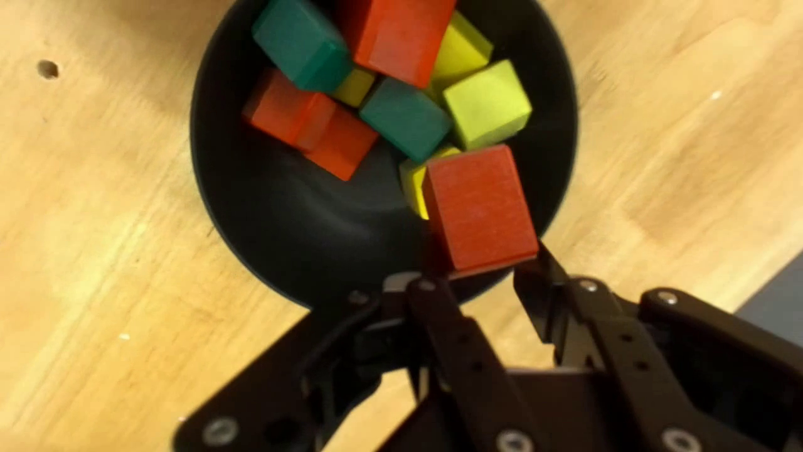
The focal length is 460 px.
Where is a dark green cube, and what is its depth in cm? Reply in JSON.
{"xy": [407, 115], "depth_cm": 22.1}
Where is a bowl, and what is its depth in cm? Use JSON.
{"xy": [302, 239], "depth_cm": 25.3}
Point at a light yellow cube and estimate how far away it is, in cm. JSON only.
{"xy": [490, 103], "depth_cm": 21.8}
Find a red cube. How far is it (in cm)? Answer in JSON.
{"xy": [401, 37], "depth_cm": 19.9}
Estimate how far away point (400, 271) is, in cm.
26.7
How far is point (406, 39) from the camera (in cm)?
20.0
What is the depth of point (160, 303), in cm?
28.5
